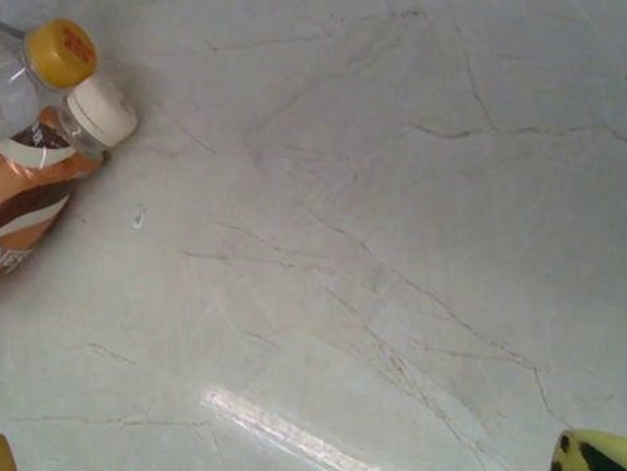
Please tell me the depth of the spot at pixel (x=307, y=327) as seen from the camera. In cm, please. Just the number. 22.8
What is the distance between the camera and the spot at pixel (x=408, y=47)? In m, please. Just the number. 0.221
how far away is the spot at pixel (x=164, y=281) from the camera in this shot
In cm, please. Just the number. 25.9
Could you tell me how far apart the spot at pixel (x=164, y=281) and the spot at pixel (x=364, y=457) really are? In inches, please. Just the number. 4.9
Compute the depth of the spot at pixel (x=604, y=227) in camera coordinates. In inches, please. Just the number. 7.4
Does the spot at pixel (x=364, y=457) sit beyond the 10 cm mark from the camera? Yes
